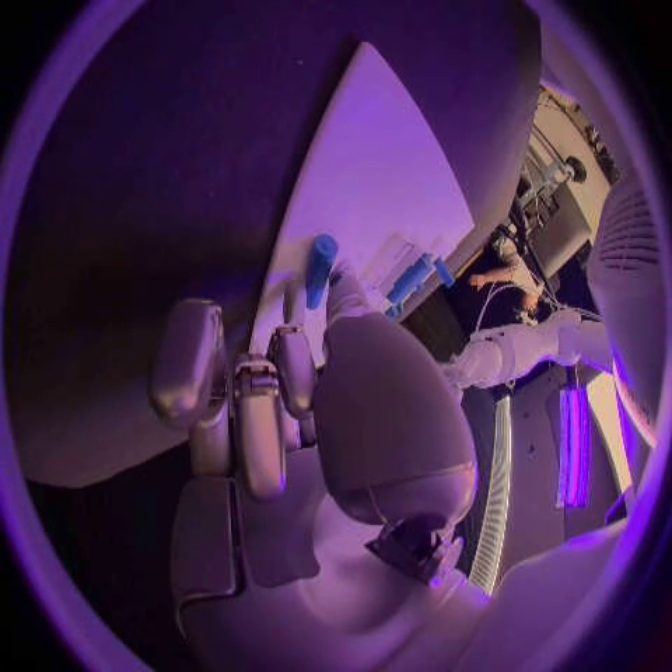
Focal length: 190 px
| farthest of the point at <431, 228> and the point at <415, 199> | The point at <431, 228> |
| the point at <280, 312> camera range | 6 inches |
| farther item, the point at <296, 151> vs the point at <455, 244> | The point at <455, 244> |
